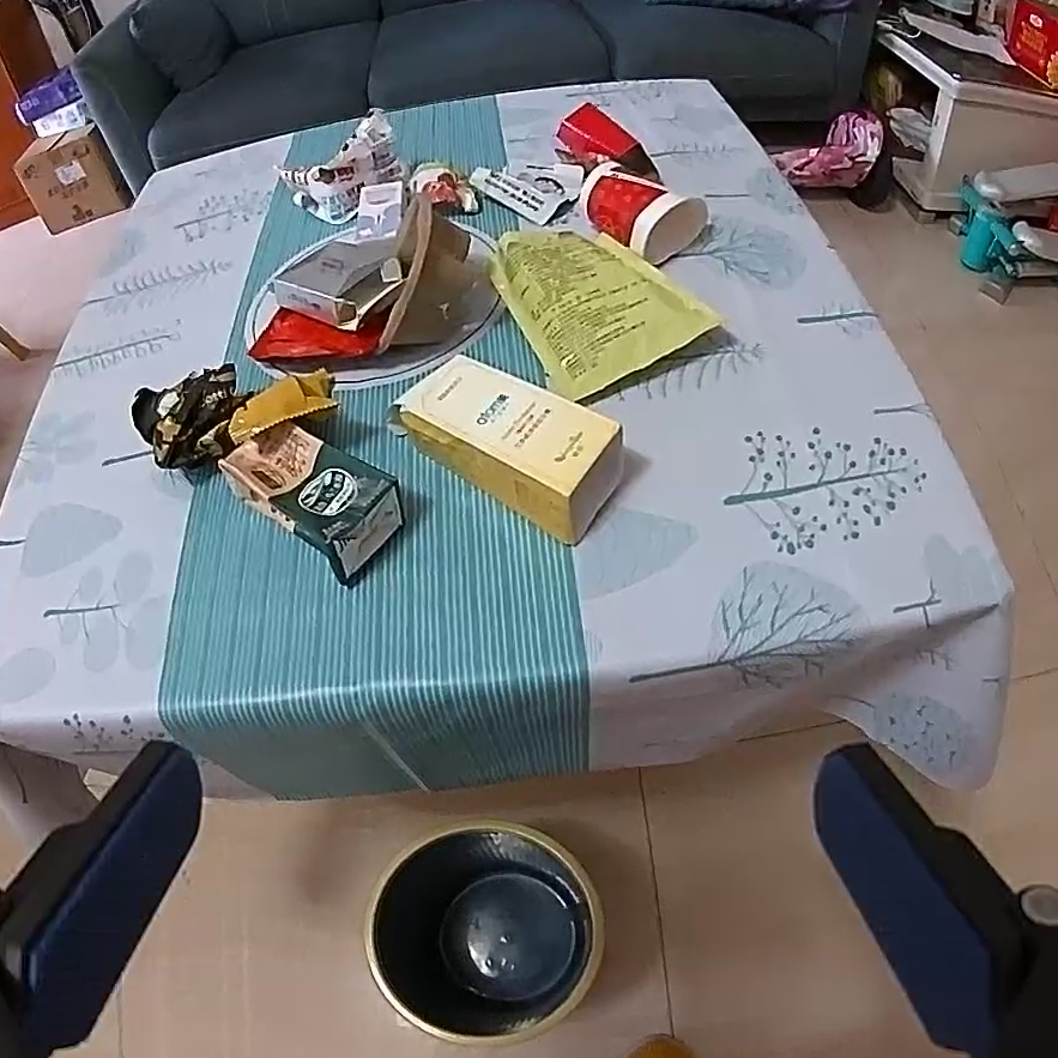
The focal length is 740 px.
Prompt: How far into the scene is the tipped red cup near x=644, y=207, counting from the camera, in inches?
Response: 18.5 inches

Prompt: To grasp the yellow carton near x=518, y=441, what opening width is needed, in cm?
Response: 6.3 centimetres

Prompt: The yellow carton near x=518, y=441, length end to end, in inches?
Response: 4.9 inches

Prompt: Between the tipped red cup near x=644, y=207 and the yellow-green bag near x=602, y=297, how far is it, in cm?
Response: 8.4 centimetres

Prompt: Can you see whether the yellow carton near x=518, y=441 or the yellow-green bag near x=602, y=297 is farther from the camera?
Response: The yellow-green bag

